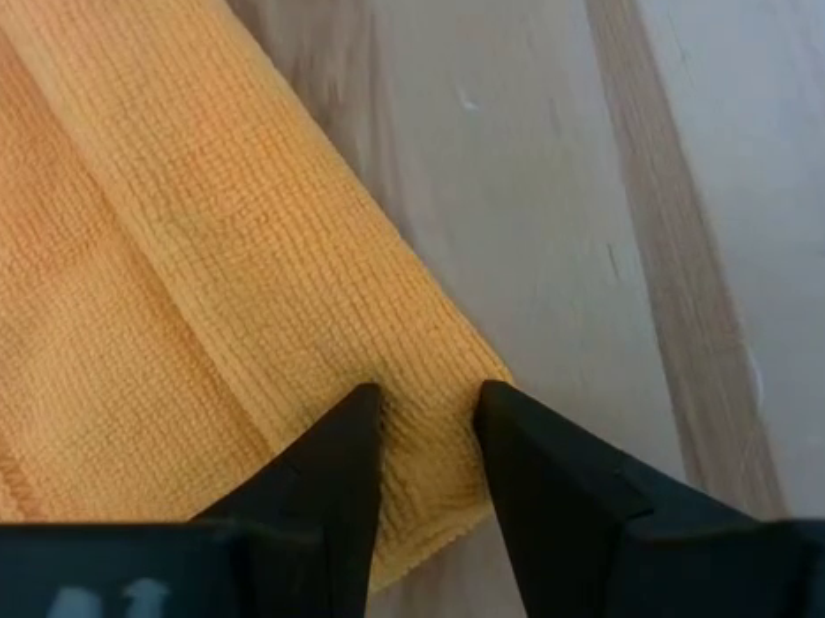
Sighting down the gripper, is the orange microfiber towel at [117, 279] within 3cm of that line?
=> No.
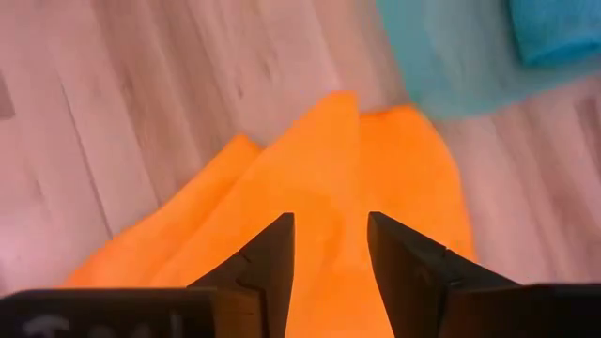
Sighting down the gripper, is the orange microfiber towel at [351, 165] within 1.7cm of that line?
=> No.
